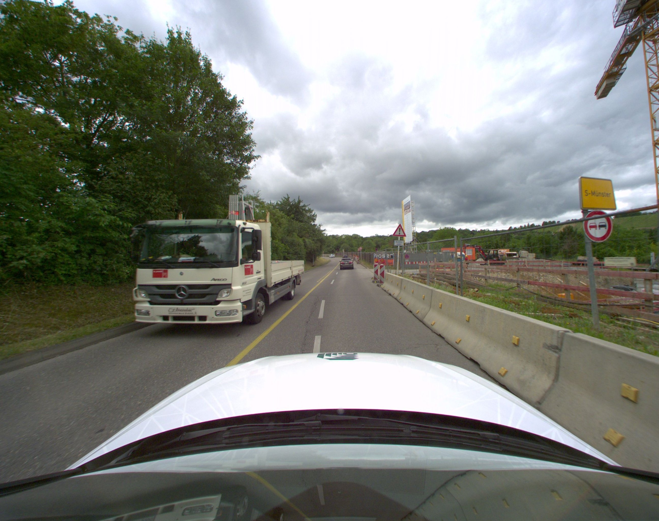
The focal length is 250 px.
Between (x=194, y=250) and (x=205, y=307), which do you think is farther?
(x=194, y=250)

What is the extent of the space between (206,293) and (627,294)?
30.8 meters

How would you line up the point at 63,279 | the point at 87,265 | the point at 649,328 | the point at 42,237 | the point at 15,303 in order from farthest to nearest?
the point at 87,265, the point at 63,279, the point at 42,237, the point at 15,303, the point at 649,328

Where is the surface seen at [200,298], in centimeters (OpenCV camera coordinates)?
(-273, 79, 505)

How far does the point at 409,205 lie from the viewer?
3008cm

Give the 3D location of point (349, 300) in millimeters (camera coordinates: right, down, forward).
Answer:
(575, 1546, 9272)

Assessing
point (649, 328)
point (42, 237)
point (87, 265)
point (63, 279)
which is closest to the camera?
point (649, 328)

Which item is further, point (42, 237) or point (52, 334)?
point (42, 237)

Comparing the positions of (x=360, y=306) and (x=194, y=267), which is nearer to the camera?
(x=194, y=267)

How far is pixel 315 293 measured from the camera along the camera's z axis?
11.2 meters

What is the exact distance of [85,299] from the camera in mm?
6661

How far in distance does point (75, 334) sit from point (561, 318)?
962 centimetres

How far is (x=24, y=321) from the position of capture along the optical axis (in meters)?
5.09

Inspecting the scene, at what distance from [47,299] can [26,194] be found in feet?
8.38

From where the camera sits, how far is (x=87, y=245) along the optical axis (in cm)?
717

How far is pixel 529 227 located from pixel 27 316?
960cm

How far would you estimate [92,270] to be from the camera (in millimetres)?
7430

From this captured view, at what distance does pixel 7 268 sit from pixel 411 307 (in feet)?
31.6

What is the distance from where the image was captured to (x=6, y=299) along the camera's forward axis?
5.35 m

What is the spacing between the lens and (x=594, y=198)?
4.65 m

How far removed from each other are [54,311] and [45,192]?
3127 mm

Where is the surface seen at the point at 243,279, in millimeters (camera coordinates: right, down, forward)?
(-2006, 443, 5485)

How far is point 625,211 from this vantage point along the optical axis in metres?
2.28
